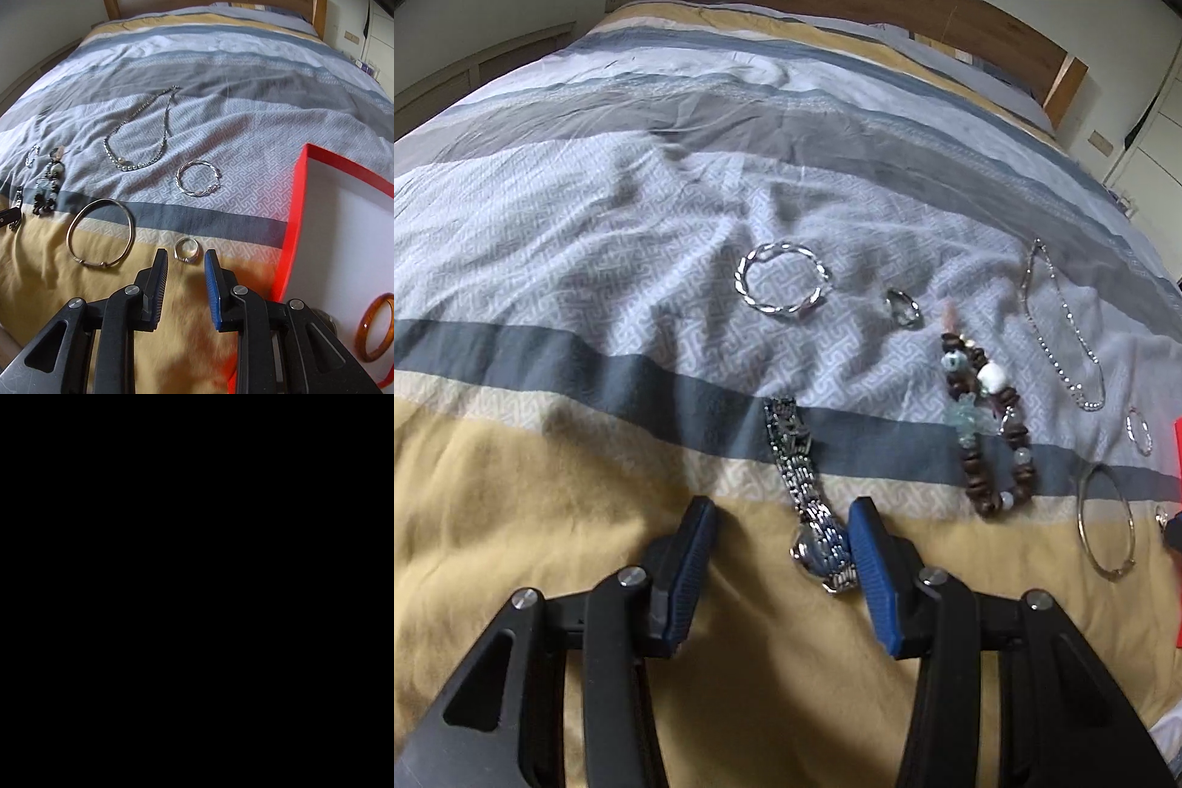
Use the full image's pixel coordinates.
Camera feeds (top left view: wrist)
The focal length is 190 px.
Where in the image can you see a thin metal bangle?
(100, 233)

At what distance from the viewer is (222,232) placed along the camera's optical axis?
5.70 inches

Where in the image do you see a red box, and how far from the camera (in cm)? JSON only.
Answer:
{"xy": [297, 212], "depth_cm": 12.0}

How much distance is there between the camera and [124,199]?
166 mm

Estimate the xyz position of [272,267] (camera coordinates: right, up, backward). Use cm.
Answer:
(5.8, -5.3, -12.8)

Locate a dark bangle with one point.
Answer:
[324,321]

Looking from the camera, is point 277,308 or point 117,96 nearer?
point 277,308

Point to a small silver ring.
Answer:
(186,249)

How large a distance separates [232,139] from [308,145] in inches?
3.35

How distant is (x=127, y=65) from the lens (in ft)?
1.173

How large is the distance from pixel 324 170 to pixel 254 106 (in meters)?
0.129

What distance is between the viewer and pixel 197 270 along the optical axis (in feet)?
0.427

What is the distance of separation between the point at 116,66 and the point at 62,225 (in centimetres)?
44.1

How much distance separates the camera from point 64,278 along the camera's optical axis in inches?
4.92

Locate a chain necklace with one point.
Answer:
(136, 145)

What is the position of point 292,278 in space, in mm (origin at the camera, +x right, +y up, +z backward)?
(76, -62, -123)

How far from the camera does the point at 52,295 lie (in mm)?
116

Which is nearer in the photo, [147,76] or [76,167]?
[76,167]

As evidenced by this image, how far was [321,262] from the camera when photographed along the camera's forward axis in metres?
0.125

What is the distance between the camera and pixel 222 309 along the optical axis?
0.068m

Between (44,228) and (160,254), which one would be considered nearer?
(160,254)

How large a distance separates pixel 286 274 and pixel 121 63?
0.551 m

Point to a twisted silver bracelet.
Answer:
(197, 179)
